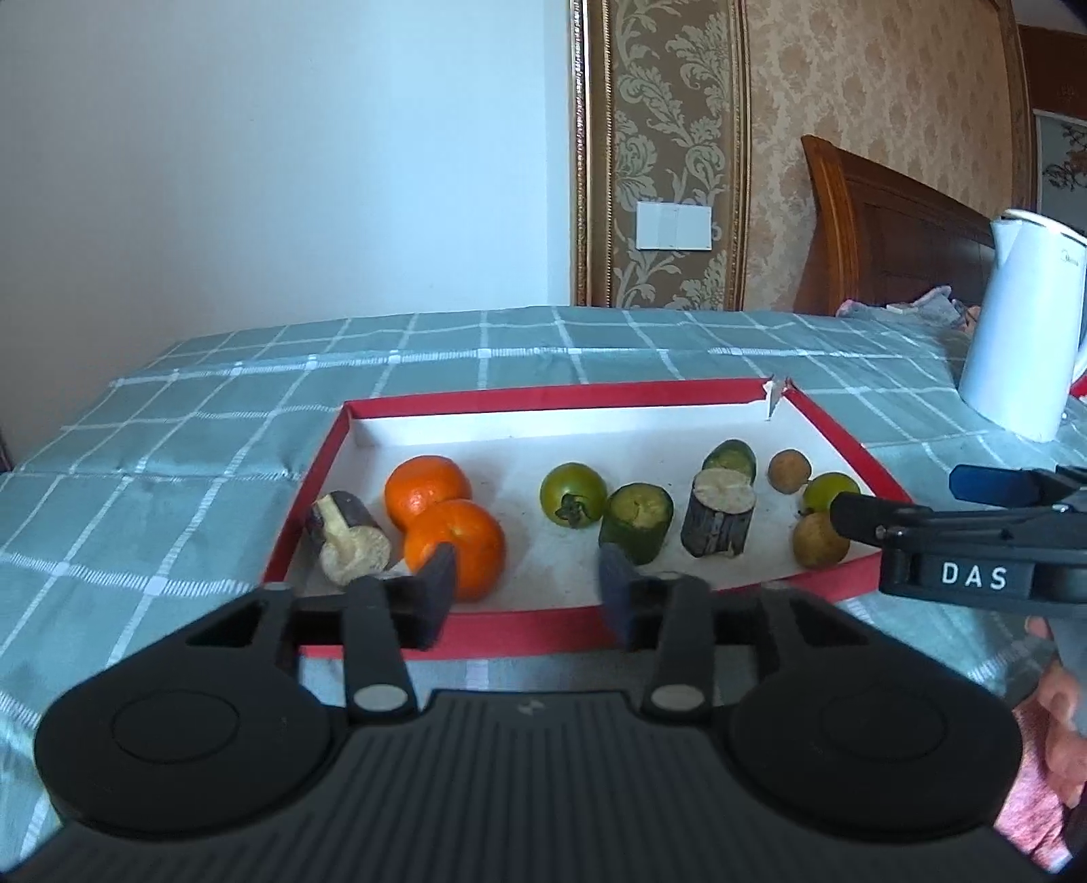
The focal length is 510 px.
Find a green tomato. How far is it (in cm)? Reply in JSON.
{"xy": [573, 492], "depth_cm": 24.3}
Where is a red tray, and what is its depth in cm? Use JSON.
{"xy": [842, 449], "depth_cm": 27.8}
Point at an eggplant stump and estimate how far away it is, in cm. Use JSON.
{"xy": [721, 517], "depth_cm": 22.4}
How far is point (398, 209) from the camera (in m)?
0.78
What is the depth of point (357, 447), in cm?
32.9
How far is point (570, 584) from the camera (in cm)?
22.3
